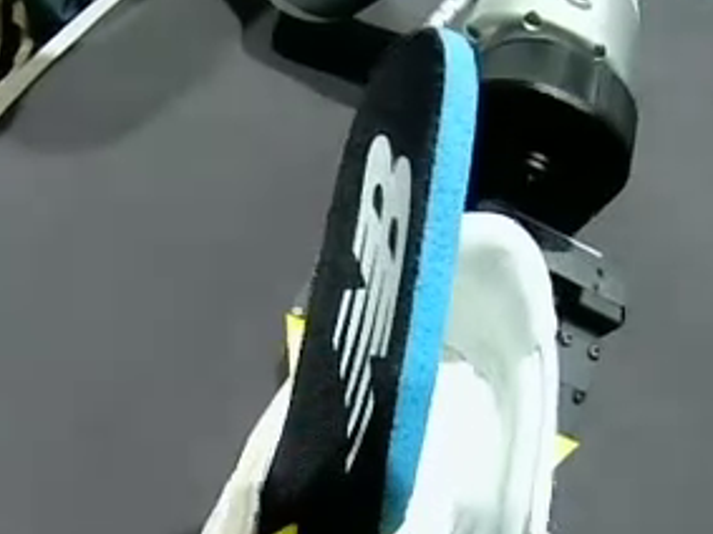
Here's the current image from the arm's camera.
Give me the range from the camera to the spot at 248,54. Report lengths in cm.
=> 38.5 centimeters
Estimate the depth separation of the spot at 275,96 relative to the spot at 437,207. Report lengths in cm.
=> 25.9 centimeters
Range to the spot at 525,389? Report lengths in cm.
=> 14.7 centimeters
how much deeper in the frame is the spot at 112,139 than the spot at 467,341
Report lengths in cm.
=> 16.4 centimeters
